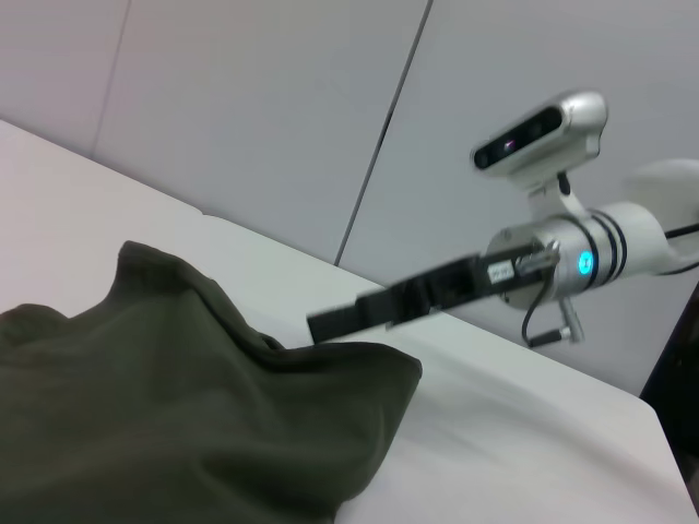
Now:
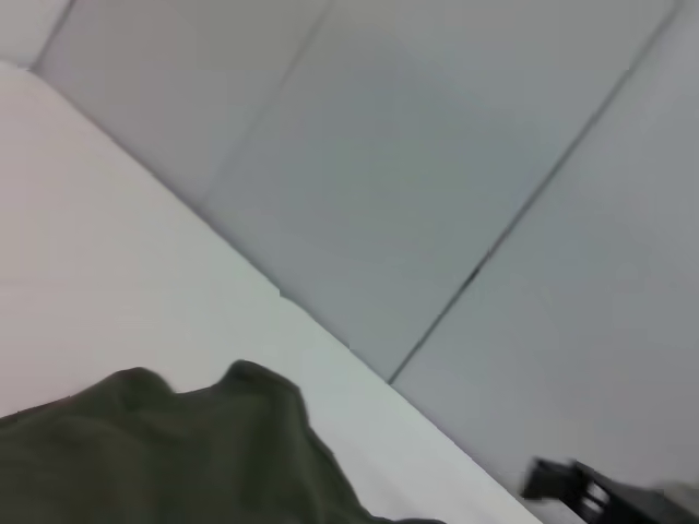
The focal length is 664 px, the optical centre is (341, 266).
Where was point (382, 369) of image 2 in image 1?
[325, 255]
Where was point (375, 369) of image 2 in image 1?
[317, 256]
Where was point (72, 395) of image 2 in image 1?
out of view
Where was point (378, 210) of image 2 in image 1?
[270, 93]
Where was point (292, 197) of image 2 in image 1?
[179, 108]
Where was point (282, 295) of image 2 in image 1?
[204, 214]
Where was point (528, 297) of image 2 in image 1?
[444, 134]
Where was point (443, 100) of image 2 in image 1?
out of view
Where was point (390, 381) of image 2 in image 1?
[335, 263]
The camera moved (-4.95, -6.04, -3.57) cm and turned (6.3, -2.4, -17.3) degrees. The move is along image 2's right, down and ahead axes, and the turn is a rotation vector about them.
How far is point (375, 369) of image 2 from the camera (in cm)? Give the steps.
In image 1: (317, 256)
Lens distortion: small
With the camera's turn undone = (317, 256) rotated by (-6.3, 2.4, 17.3) degrees = (337, 326)
Shift in y = 326 − 369 = -43 px
Pixels from centre = 326 − 266 = 60 px
Depth = (focal length × move down − pixels from centre × move ahead) ÷ shift = (664 × (-6.04) − 60 × (-3.57)) ÷ (-43) = (-4010.56 − (-214.2)) ÷ (-43) = -3796.36 ÷ (-43) = 88.3 cm
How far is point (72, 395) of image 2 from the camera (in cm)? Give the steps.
In image 1: out of view, so can't triangulate
Estimated depth ≈ 41.8 cm
